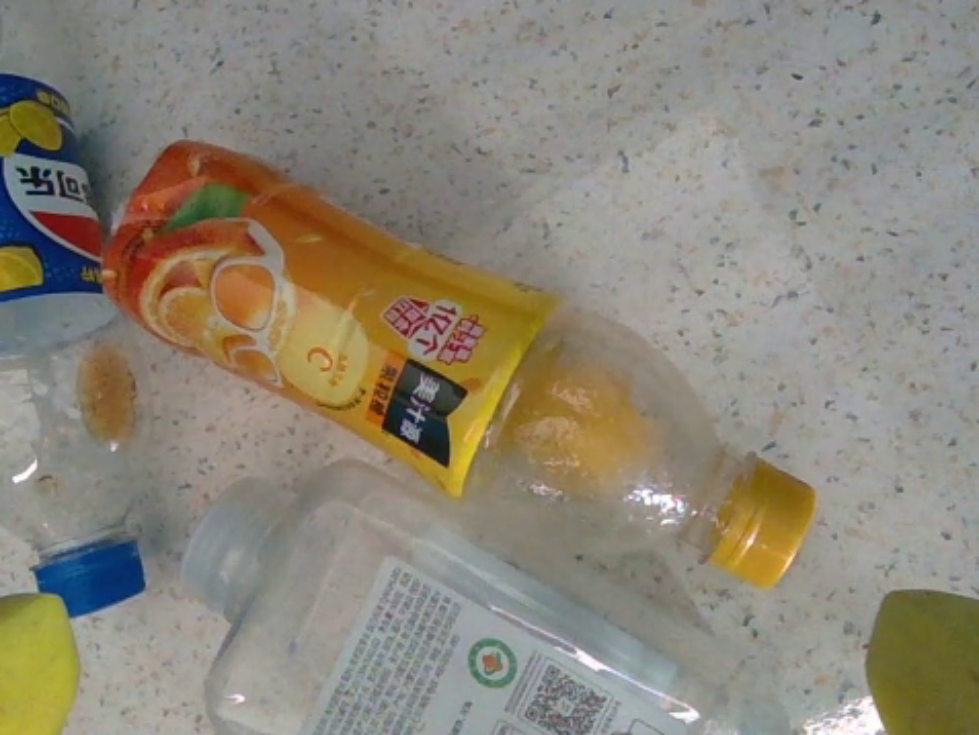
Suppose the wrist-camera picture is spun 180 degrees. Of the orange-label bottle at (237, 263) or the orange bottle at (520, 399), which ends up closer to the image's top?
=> the orange bottle
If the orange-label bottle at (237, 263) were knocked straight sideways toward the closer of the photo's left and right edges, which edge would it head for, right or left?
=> left
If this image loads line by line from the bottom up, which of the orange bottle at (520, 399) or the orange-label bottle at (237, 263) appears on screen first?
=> the orange bottle
